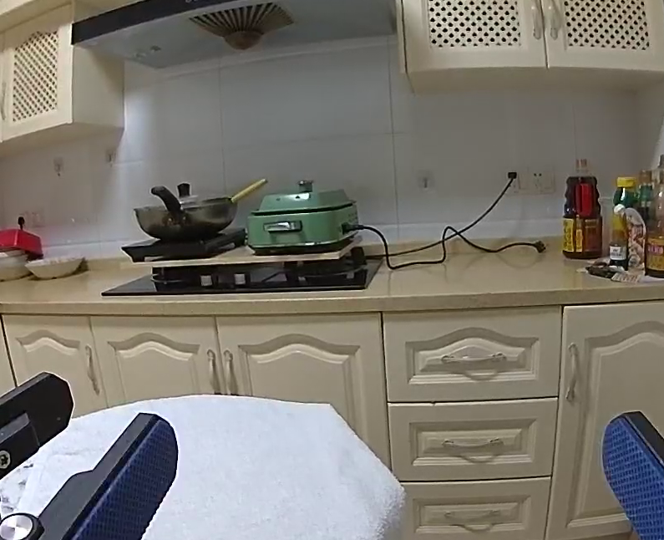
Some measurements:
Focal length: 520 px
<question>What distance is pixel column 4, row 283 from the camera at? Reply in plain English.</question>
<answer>In camera coordinates, pixel column 4, row 283 has a depth of 1.72 m.</answer>
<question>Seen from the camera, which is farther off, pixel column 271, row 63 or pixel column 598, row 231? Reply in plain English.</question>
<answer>Between pixel column 271, row 63 and pixel column 598, row 231, the one lying at greater depth is pixel column 271, row 63.</answer>
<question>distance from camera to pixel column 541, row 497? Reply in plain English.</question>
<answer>From the lens, pixel column 541, row 497 is about 1.15 m away.</answer>
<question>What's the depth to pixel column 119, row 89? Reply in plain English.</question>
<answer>The image puts pixel column 119, row 89 at a depth of 1.79 m.</answer>
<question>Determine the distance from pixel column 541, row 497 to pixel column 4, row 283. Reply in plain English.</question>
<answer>The estimated distance from pixel column 4, row 283 to pixel column 541, row 497 is 1.98 m.</answer>
